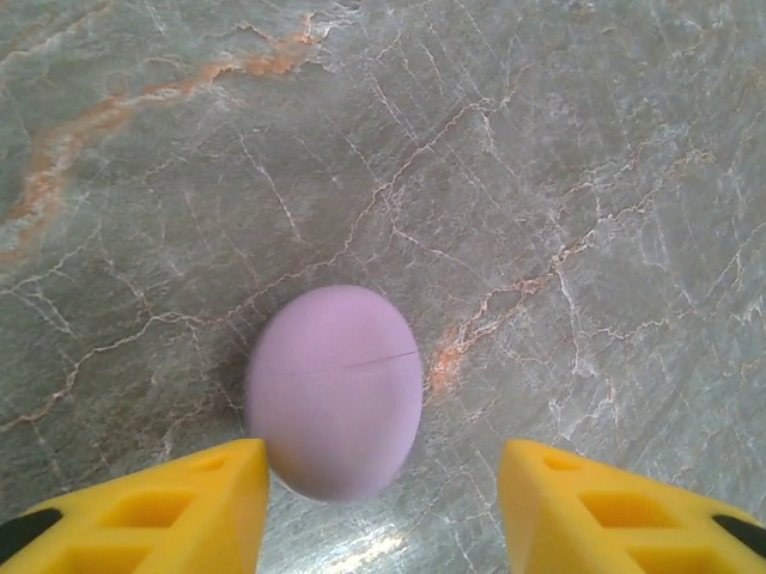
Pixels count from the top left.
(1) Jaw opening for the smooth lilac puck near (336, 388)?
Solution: Roughly 4.0 centimetres.
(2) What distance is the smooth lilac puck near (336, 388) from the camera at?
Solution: 9.8 centimetres or so.
